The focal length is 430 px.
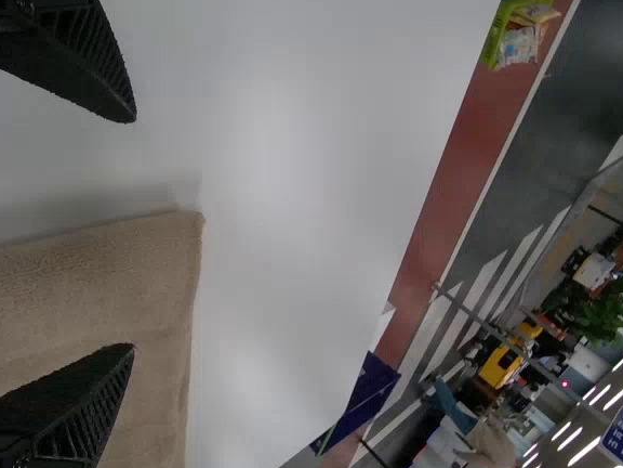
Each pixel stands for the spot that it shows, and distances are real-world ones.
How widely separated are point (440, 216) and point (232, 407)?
261.2cm

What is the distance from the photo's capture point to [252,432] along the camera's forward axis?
0.672 m

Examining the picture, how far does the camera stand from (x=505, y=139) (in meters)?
2.954

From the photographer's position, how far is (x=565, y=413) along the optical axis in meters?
8.795

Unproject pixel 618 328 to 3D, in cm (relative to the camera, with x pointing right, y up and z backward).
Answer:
(575.6, -177.9, -798.7)

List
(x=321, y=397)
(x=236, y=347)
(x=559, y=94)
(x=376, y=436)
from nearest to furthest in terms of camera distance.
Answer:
(x=236, y=347) < (x=321, y=397) < (x=559, y=94) < (x=376, y=436)

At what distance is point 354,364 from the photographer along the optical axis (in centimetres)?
80.3

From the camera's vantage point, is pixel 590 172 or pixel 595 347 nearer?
pixel 590 172

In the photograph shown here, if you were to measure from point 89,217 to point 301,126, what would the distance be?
178mm

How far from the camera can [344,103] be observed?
0.375m

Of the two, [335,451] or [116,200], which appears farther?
[335,451]

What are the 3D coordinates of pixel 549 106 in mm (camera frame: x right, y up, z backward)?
(1772, 947, -3152)

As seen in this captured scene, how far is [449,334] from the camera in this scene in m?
5.254

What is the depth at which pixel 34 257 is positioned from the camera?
254 millimetres

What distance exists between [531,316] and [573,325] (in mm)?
1935

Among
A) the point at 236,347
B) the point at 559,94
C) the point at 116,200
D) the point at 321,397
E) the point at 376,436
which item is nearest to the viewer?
the point at 116,200

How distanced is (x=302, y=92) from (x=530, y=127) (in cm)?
330.1

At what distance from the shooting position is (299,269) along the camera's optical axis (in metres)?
0.481

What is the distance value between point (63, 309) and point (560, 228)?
6.823 m

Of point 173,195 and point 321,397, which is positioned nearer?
point 173,195

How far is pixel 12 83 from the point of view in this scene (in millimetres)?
207

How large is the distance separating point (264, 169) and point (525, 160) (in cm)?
362.3

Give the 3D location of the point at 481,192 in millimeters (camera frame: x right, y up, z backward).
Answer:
(1290, 317, -3230)
